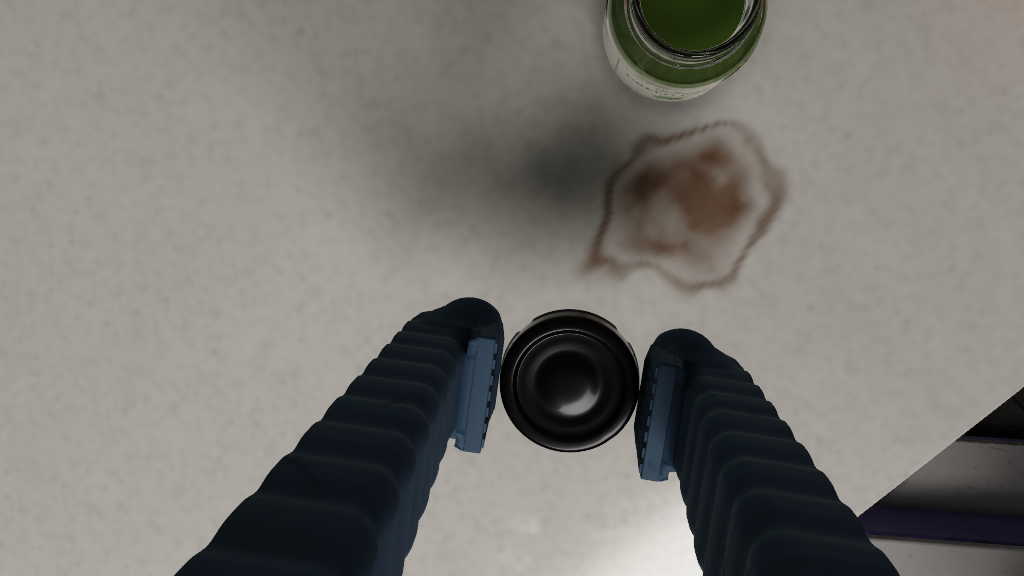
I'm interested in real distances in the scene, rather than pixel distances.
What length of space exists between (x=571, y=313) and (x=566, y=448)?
0.05 meters

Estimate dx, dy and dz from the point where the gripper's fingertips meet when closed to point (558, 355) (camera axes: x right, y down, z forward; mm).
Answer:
(-4, -10, 0)

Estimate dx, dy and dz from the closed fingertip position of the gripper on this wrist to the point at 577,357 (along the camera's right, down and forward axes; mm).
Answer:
(3, -9, 0)

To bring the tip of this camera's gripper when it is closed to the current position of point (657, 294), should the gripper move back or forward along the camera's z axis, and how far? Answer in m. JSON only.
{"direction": "forward", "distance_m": 0.097}

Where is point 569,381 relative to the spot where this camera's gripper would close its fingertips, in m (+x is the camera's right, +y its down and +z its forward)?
(0.000, -0.001, 0.000)

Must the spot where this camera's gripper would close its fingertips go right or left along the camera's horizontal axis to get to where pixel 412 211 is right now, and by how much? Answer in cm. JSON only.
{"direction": "left", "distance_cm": 6.6}

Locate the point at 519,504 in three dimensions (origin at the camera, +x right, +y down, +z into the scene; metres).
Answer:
(0.004, 0.105, 0.415)

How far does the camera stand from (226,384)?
1.376 ft

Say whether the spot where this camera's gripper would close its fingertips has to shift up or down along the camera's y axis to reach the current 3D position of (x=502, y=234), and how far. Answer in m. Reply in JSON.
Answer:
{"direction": "up", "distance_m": 0.059}

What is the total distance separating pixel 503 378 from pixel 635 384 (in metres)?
0.05

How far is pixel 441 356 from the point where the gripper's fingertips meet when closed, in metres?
0.07

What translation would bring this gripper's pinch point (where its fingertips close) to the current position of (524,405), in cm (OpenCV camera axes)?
(-1.6, 0.8, 0.3)

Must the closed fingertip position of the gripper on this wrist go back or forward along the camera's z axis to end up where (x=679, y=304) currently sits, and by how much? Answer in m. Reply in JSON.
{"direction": "forward", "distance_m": 0.097}

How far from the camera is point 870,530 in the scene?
1.10 m

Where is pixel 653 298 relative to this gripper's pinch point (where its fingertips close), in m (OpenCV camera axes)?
(0.045, -0.029, 0.097)

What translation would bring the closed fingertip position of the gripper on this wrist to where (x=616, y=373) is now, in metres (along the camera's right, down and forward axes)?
(0.016, -0.004, -0.001)

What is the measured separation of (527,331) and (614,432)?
47 mm

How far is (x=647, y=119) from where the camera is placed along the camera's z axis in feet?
1.27

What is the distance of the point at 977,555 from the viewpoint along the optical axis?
1.08m

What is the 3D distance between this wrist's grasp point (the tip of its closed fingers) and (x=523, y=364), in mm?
17
